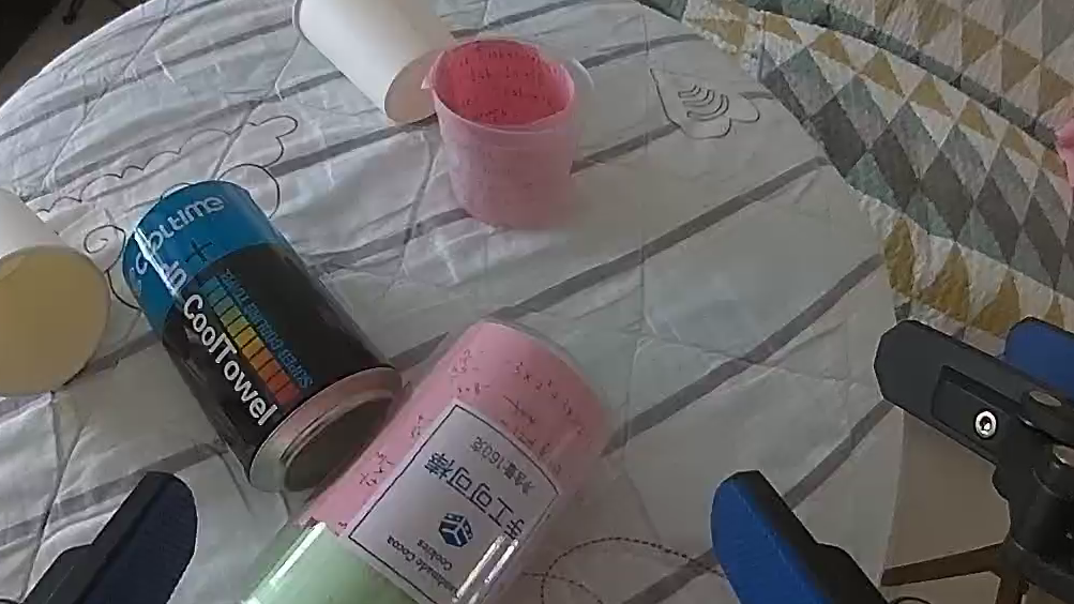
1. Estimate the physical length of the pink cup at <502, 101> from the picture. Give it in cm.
around 8.7 cm
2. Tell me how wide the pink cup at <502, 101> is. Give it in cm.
Probably around 5.7 cm.
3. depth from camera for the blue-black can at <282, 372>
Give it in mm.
Roughly 199 mm.
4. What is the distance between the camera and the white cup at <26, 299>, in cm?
22.2 cm, roughly.
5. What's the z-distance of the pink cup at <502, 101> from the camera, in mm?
I'd say 310 mm.
